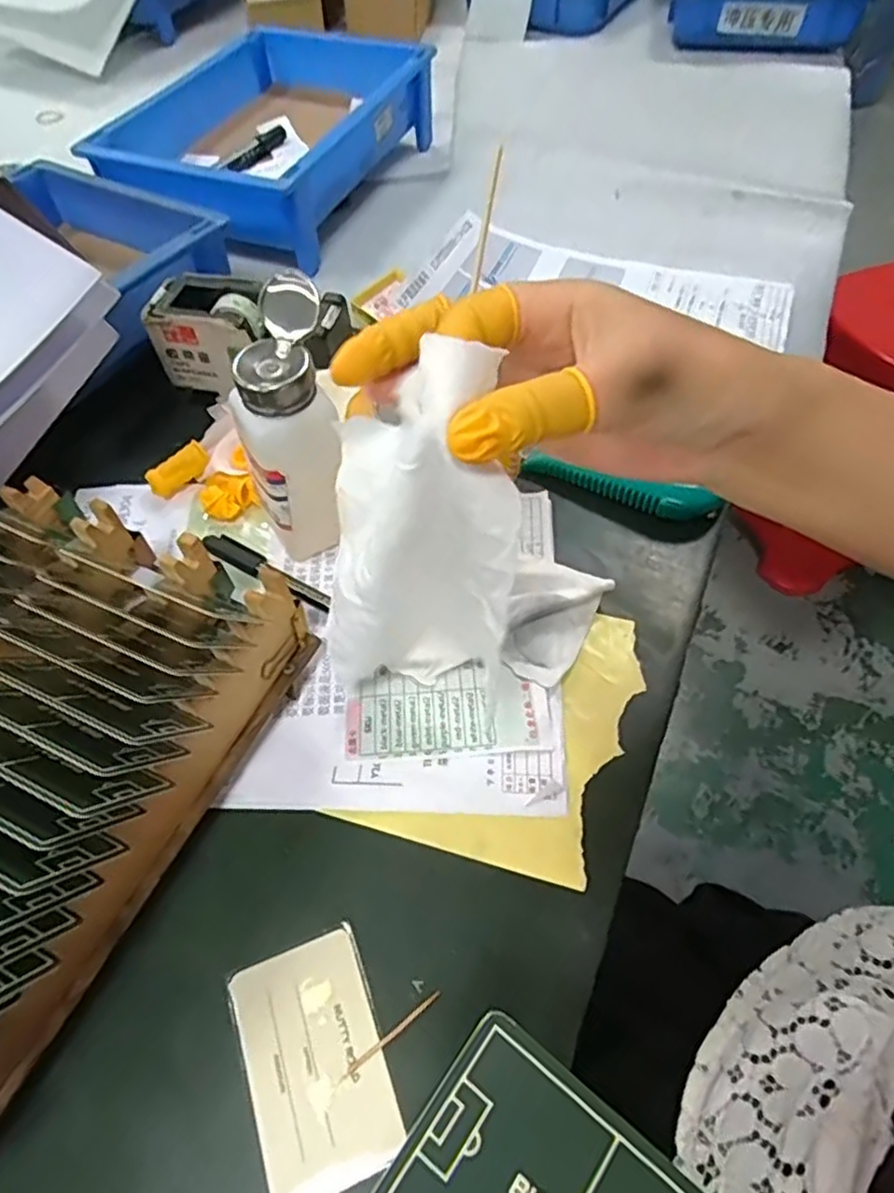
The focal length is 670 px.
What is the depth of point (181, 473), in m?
0.452
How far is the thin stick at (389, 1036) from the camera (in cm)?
28.1
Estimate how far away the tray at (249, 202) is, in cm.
65.3
